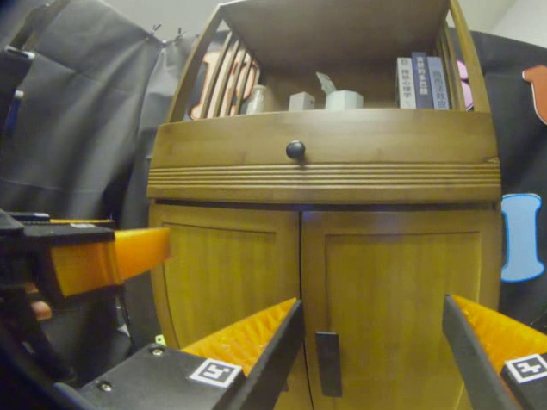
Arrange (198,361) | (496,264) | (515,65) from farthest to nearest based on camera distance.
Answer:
1. (515,65)
2. (496,264)
3. (198,361)

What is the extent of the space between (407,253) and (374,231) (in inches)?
2.29

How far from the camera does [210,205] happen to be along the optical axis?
422mm

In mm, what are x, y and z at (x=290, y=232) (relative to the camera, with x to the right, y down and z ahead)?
(23, 44, 385)

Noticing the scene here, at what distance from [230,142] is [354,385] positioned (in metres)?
0.46

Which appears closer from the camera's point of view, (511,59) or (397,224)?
(397,224)

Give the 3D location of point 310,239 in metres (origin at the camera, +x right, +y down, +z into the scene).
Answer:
(0.050, 0.055, 0.379)

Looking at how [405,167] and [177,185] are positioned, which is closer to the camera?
[405,167]

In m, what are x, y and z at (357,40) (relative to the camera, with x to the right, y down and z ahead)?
(0.206, -0.548, 0.656)

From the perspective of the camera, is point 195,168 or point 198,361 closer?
point 198,361

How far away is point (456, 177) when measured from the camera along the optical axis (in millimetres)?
301

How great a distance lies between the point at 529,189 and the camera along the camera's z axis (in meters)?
0.65

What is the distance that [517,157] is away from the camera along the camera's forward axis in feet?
2.23

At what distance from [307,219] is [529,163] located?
2.951ft

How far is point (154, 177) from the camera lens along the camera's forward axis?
0.43 m

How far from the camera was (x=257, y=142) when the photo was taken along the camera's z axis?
1.305 feet

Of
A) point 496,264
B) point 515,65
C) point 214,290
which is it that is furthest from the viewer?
point 515,65

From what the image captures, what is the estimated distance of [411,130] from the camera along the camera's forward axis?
332 mm

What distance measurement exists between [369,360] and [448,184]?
31.4cm

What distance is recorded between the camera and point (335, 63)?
78.9 centimetres

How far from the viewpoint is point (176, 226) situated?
0.43 m

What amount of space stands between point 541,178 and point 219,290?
1.06 m

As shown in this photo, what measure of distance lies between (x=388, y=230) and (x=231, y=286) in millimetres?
248
